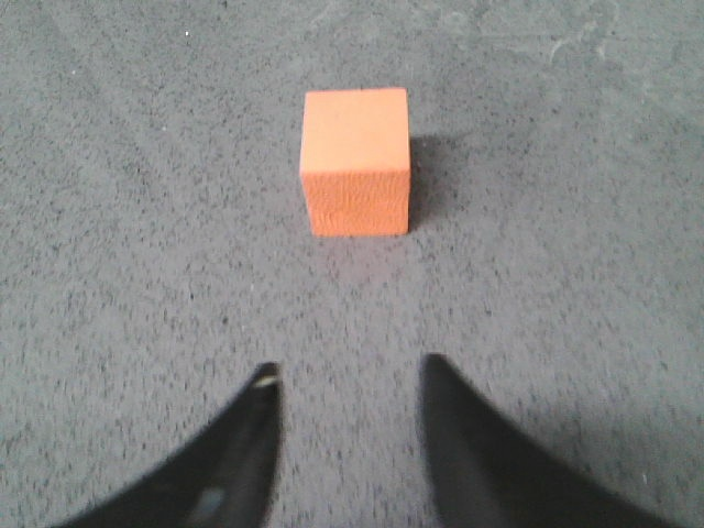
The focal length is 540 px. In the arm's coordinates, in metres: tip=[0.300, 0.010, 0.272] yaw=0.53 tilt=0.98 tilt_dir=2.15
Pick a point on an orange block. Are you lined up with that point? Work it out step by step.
Orange block: pixel (355, 147)
Going straight down, the gripper lands at: (391, 525)
Offset right in the image ≈ -0.008 m
Offset up in the image ≈ 0.175 m
Image right, in the arm's axes = (cos(yaw), sin(yaw)) = (cos(0.53), sin(0.53)) = (0.863, 0.506)
Image up, in the arm's axes = (-sin(yaw), cos(yaw)) = (-0.506, 0.863)
Move = offset right × image right + offset up × image up = -0.008 × (0.863, 0.506) + 0.175 × (-0.506, 0.863) = (-0.095, 0.147) m
Goal = tip + move = (0.300, 0.010) + (-0.095, 0.147) = (0.205, 0.157) m
Distance to move = √((-0.095)² + 0.147²) = 0.175 m
Lined up (within 0.02 m)? 0.175 ≥ 0.02, so no
